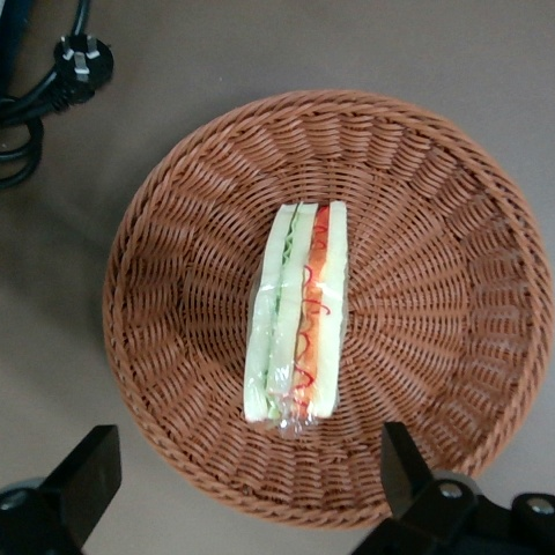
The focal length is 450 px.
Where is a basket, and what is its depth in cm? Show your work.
Location: (445, 289)
Edges: (126, 402), (528, 210)
Apparent span = sqrt((528 - 126)**2 + (402 - 210)**2) = 445 px
True span ~ 29.0 cm
Depth = focal length * true span / apparent span = 450 * 29.0 / 445 = 29.3 cm
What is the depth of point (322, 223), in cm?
29.0
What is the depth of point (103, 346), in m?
0.35
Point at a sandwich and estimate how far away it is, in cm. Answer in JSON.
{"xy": [297, 312], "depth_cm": 25.1}
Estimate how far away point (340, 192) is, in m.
0.32
